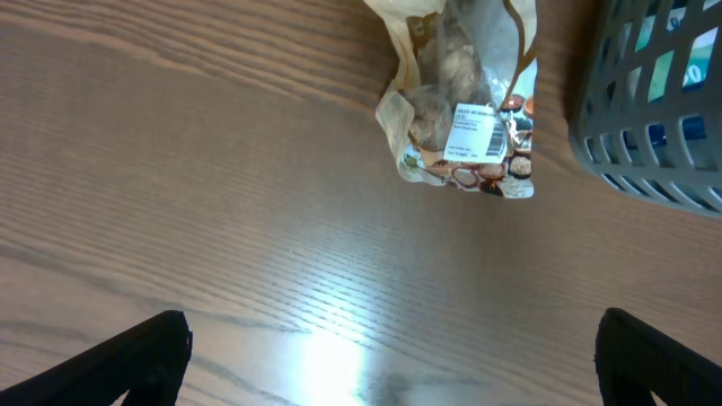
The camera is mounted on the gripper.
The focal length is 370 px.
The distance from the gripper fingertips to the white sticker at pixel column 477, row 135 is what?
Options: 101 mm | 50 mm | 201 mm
201 mm
